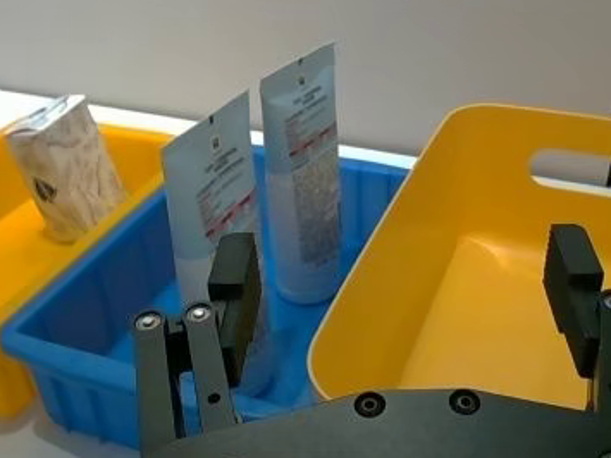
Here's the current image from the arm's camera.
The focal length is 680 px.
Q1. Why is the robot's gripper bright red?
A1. The gripper isn't bright red; it's black or dark grey.

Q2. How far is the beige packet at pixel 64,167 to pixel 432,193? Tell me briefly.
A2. Estimated: 25.8 centimeters.

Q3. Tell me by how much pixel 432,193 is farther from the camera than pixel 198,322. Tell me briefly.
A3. Estimated 30.3 centimeters.

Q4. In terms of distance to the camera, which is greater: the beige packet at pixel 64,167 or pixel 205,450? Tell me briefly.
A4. The beige packet at pixel 64,167, by depth.

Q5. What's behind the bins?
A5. A plain, pale wall

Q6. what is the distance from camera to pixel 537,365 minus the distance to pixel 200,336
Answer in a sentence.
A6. Pixel 537,365 is 27.6 centimeters farther back.

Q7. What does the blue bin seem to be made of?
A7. Plastic

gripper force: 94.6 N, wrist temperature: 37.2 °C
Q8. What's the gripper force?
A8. 94.6 N

